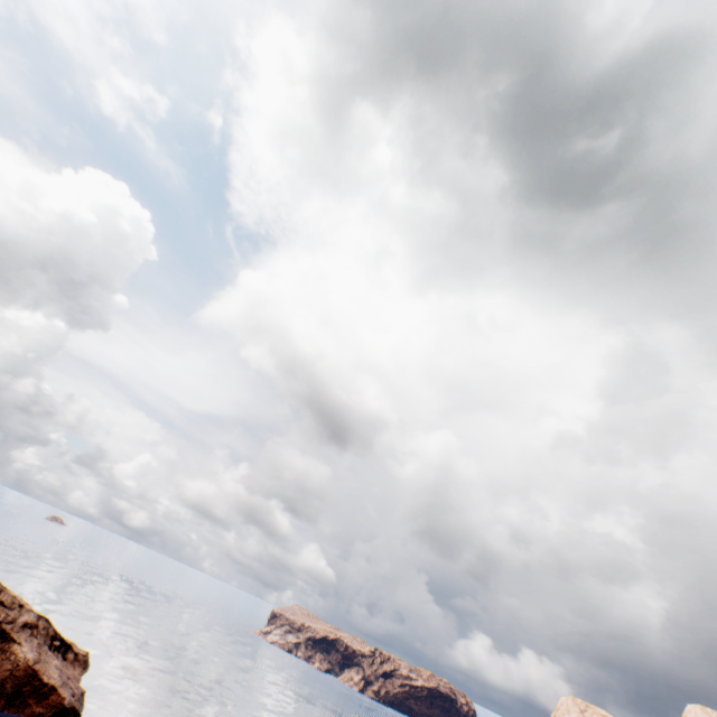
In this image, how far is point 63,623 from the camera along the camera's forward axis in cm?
7412

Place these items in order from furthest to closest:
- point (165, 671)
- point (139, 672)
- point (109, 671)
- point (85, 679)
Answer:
point (165, 671) > point (139, 672) > point (109, 671) > point (85, 679)

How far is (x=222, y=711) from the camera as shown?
2648 inches

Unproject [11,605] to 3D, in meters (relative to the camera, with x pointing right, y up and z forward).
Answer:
(-46.36, -33.03, 47.94)

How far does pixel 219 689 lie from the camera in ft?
254

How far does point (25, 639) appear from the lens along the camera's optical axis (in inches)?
1823

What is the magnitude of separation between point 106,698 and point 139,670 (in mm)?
17676

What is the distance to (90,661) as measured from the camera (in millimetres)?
62969

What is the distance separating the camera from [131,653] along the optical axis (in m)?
74.8

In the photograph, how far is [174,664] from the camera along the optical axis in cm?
7962

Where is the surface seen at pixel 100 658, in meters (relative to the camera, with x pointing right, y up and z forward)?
(-47.59, -55.22, 66.06)

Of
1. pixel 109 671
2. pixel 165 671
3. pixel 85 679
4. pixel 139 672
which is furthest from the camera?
pixel 165 671

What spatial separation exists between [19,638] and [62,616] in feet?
140

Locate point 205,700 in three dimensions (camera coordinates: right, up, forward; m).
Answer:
(-29.30, -65.58, 68.69)

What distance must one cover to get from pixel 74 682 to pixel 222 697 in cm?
3525

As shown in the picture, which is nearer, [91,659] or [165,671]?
[91,659]

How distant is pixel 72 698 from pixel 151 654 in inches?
1602

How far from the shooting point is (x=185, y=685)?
7162 cm

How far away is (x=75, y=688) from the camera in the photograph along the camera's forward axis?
50.0 m

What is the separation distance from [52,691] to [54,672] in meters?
2.73

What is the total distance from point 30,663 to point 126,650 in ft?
129

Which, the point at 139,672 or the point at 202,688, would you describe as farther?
the point at 202,688
